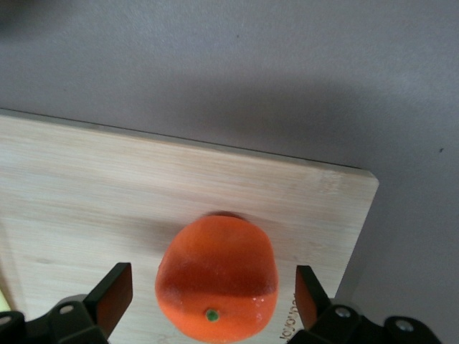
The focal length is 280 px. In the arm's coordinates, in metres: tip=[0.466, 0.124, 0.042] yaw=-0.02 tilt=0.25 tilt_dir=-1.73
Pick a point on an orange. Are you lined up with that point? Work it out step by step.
Orange: pixel (216, 275)
Spot straight below the gripper: (214, 280)
Gap right in the image ≈ 0.004 m
Gap up in the image ≈ 0.016 m
Image right, in the arm's axes = (cos(yaw), sin(yaw)) = (cos(-0.02), sin(-0.02)) = (1.000, -0.020)
Image up, in the arm's axes = (-sin(yaw), cos(yaw)) = (0.020, 1.000)
Move = gap right × image right + gap up × image up = 0.004 × (1.000, -0.020) + 0.016 × (0.020, 1.000) = (0.004, 0.016) m
Goal = tip + move = (0.466, 0.124) + (0.004, 0.016) = (0.470, 0.140) m
Distance to move = √(0.004² + 0.016²) = 0.016 m
Lined up (within 0.02 m)? 0.016 < 0.02, so yes
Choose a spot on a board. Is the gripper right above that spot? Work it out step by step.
Board: pixel (108, 186)
Spot straight below the gripper: (214, 280)
Gap right in the image ≈ -0.071 m
Gap up in the image ≈ 0.048 m
Image right, in the arm's axes = (cos(yaw), sin(yaw)) = (cos(-0.02), sin(-0.02)) = (1.000, -0.020)
Image up, in the arm's axes = (-sin(yaw), cos(yaw)) = (0.020, 1.000)
Move = gap right × image right + gap up × image up = -0.071 × (1.000, -0.020) + 0.048 × (0.020, 1.000) = (-0.070, 0.049) m
Goal = tip + move = (0.466, 0.124) + (-0.070, 0.049) = (0.396, 0.173) m
Distance to move = √((-0.070)² + 0.049²) = 0.085 m
Lined up (within 0.02 m)? 0.085 ≥ 0.02, so no
